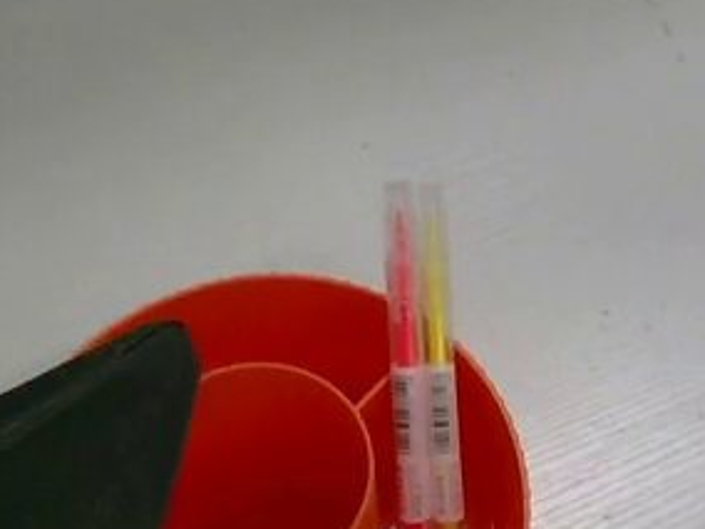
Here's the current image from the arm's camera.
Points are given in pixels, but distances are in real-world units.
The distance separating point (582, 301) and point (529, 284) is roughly 2.4 cm.
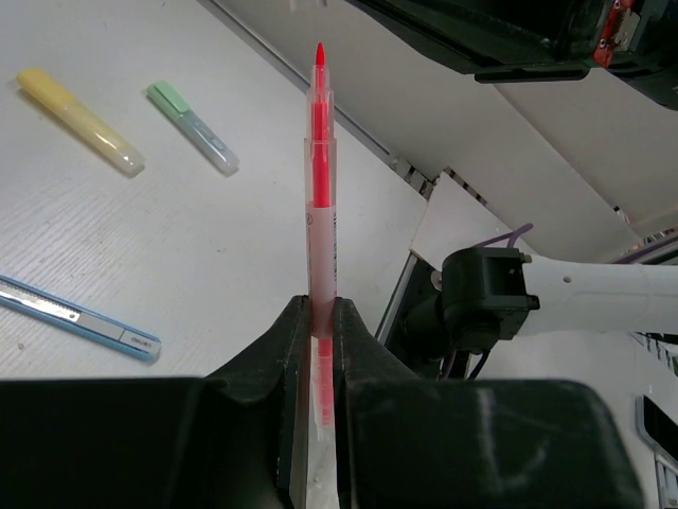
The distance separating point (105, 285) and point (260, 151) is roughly 23.0 cm.
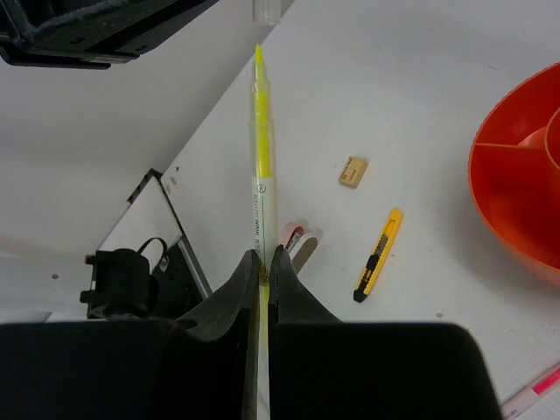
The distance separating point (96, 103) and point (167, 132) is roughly 13.4 cm.
